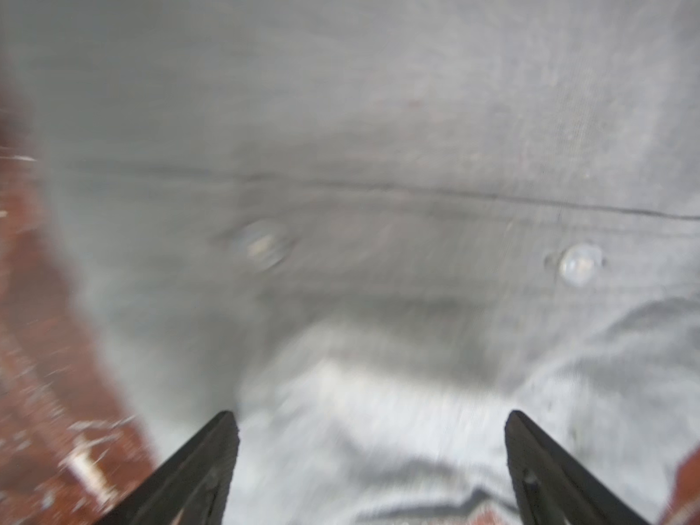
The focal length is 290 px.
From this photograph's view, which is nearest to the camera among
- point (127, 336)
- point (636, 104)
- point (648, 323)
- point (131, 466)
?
point (636, 104)

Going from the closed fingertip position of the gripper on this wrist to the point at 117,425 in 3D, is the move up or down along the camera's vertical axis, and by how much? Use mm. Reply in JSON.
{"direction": "down", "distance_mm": 24}

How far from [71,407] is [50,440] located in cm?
2.6

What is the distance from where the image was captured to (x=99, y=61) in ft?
0.33

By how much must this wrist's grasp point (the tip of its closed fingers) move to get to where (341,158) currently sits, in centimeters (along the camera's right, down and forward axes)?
(-0.9, -8.4, 0.6)

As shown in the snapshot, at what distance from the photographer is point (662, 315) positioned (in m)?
0.10

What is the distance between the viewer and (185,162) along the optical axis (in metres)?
0.11

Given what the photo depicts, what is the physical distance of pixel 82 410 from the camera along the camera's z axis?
152mm

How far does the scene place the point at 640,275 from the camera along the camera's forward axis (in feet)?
0.33

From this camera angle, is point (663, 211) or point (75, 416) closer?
point (663, 211)

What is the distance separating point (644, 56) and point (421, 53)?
66mm

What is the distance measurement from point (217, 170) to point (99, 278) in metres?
0.07

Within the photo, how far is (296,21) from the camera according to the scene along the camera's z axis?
0.297 ft

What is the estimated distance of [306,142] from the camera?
0.329ft

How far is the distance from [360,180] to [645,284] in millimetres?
112

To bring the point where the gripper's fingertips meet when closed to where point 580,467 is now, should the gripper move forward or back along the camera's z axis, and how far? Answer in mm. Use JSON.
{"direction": "back", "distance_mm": 29}

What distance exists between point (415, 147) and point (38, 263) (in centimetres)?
15.3

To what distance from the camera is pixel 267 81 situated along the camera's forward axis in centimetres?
9.7

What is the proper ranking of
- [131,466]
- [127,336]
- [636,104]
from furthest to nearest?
[131,466]
[127,336]
[636,104]

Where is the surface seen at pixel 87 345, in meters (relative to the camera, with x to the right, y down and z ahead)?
(-0.115, 0.034, 0.139)

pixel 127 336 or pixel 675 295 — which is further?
pixel 127 336

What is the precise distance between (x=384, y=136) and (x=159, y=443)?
17.5 cm

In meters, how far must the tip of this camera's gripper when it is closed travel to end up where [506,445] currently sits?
0.04

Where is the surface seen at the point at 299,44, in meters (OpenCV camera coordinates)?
(-0.015, -0.063, 0.092)

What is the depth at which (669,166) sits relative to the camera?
0.09 m

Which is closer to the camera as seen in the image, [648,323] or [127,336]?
[648,323]

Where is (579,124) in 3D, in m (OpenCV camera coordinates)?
(0.072, -0.040, 0.087)
